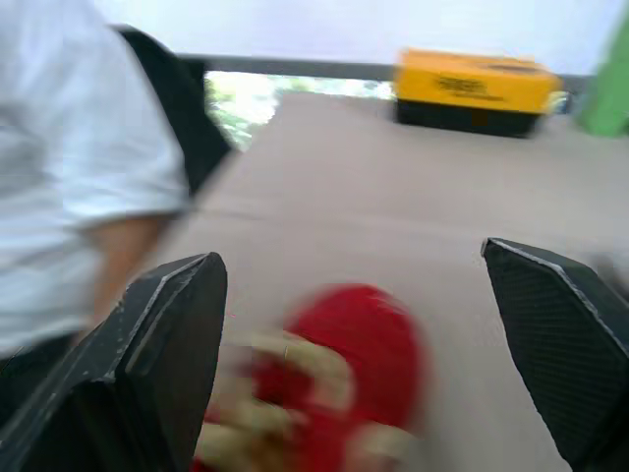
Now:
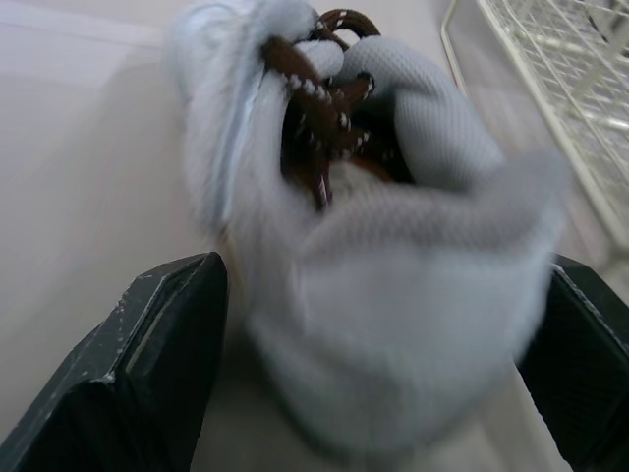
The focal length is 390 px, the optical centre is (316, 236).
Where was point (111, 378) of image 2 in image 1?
on the gripper
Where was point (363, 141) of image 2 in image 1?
out of view
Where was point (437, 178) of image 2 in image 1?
out of view
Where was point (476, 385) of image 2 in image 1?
out of view
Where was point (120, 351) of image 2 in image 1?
on the gripper
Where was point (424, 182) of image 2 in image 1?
out of view
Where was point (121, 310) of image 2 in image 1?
on the gripper
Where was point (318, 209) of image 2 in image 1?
out of view
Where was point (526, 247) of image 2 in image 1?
out of view
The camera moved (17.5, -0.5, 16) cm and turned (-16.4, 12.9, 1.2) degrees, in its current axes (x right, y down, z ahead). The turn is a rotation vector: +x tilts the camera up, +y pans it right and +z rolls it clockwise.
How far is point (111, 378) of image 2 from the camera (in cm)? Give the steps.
Match in image 1: it moves with the camera, so can't triangulate
Depth by eye ≈ 5.5 cm
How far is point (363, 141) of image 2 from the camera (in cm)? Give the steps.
Match in image 1: out of view, so can't triangulate
Depth by eye ≈ 9.3 cm
